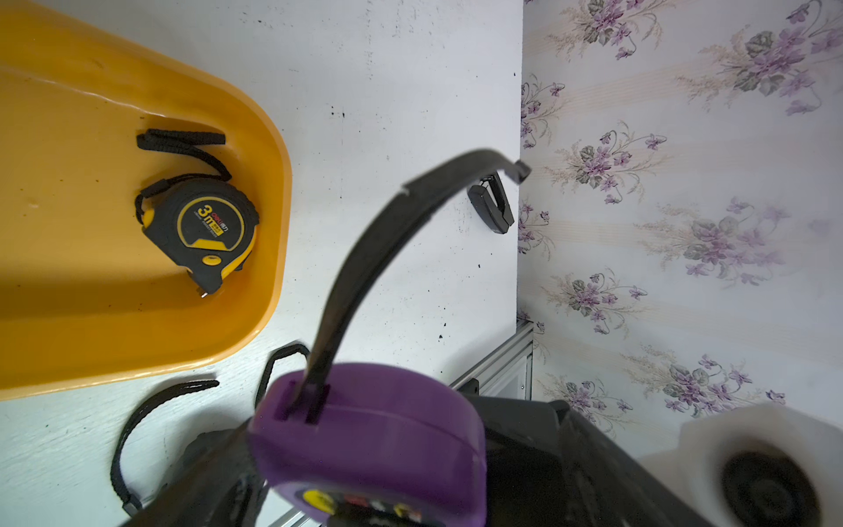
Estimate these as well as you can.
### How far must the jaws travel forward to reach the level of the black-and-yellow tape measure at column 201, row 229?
126 mm more.

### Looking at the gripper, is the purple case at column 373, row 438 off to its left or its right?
Confirmed: left.

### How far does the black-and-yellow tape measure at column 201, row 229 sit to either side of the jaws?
Best guess: 146 mm left.

